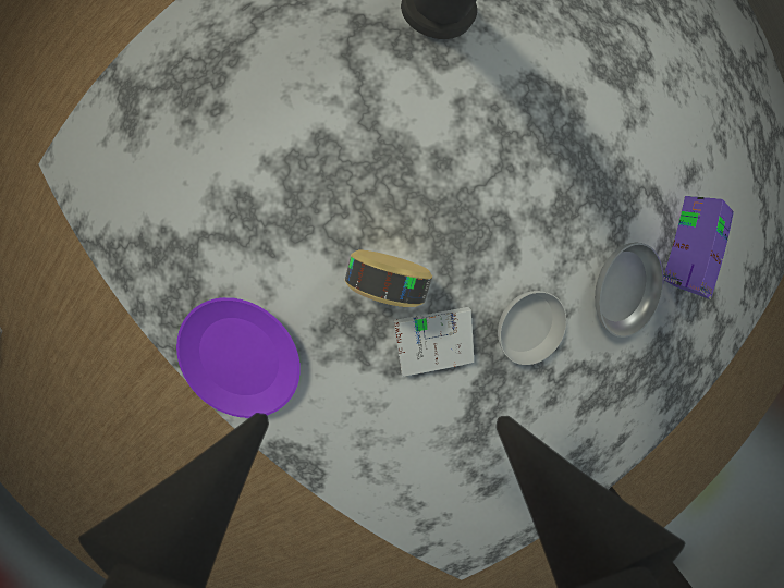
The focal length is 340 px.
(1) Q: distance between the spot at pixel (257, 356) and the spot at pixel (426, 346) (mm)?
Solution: 208
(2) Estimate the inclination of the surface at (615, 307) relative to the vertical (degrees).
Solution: 90
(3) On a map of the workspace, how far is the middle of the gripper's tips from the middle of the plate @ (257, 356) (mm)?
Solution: 191
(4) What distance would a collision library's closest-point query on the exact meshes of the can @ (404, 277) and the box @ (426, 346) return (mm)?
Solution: 34
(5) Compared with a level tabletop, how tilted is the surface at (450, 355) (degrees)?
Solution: 0
